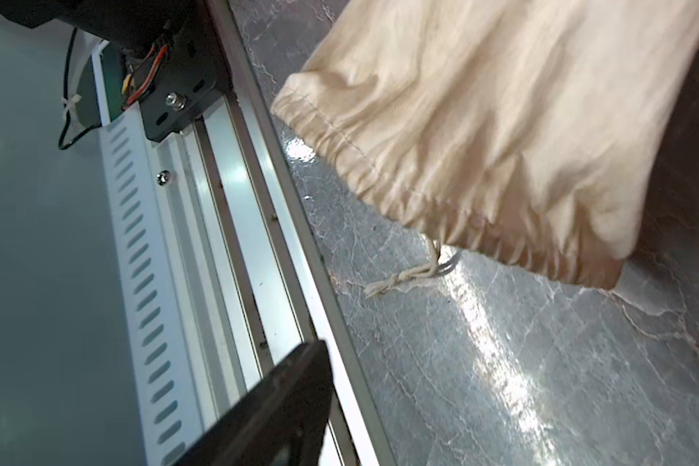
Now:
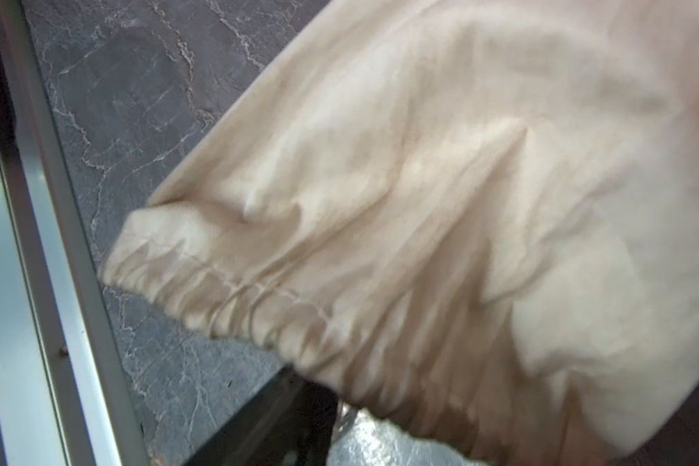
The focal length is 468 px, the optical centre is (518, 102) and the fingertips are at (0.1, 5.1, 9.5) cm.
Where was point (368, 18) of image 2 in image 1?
out of view
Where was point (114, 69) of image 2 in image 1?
[285, 32]
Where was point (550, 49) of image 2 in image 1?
out of view
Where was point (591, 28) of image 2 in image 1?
out of view
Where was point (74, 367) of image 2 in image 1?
[282, 226]
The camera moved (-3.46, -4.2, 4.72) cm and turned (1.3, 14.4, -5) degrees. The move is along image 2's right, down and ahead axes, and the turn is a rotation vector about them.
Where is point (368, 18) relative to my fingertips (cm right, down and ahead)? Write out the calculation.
Match in image 1: out of view, so can't triangulate
Estimated depth ≈ 12.8 cm
Right of the camera ≈ -4.1 cm
Down from the camera ≈ -2.1 cm
From the fingertips = (right, down, depth) − fingertips = (-4.1, -2.1, 12.8) − (0.1, 5.1, 9.5) = (-4.2, -7.2, 3.3) cm
If I closed now, would that point be between the fingertips? no
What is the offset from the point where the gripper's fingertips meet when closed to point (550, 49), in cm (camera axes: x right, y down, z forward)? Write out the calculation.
Match in image 1: out of view, so can't triangulate
Estimated depth ≈ 9.7 cm
Right of the camera = (x − centre x) × depth / focal length = (550 − 518) × 9.7 / 468 = 0.7 cm
Down from the camera = (y − centre y) × depth / focal length = (49 − 102) × 9.7 / 468 = -1.1 cm
From the fingertips = (right, down, depth) − fingertips = (0.7, -1.1, 9.7) − (0.1, 5.1, 9.5) = (0.6, -6.2, 0.2) cm
If I closed now, would that point be between the fingertips? no
